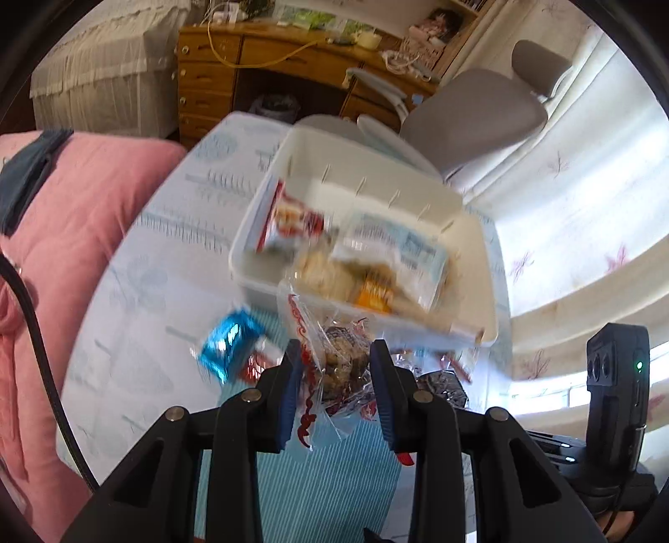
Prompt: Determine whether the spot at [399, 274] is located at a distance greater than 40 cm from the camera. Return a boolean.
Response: false

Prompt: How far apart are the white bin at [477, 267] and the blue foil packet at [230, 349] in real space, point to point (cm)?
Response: Around 34.1 cm.

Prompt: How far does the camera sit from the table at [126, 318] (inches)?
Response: Looks like 8.8 in.

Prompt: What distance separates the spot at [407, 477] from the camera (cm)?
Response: Around 24.8 cm.

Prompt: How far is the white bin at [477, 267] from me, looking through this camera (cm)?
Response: Somewhere near 33.7 cm.

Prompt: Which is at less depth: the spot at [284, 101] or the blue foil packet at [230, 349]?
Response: The blue foil packet at [230, 349] is closer to the camera.

